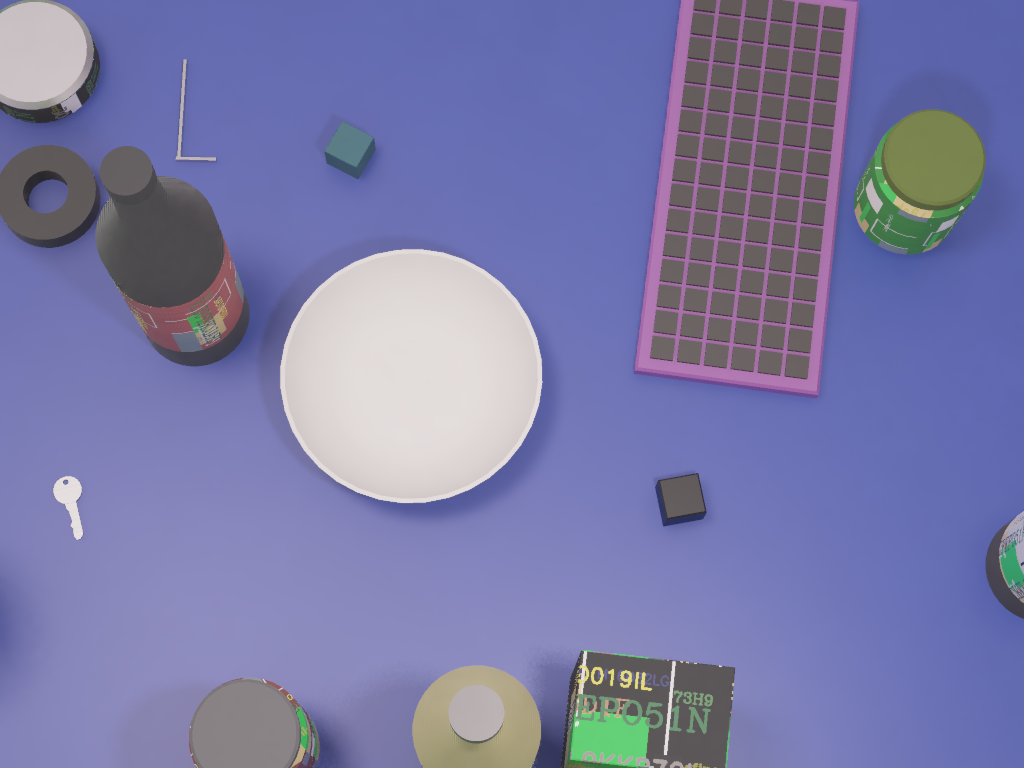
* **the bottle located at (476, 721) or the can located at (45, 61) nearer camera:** the bottle
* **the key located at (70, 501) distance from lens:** 1.44 m
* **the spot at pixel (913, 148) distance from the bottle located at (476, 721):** 0.53 m
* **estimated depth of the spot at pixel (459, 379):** 1.47 m
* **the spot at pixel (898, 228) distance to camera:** 1.44 m
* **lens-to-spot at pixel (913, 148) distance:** 1.40 m
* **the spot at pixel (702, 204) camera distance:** 1.49 m
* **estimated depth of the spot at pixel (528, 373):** 1.43 m
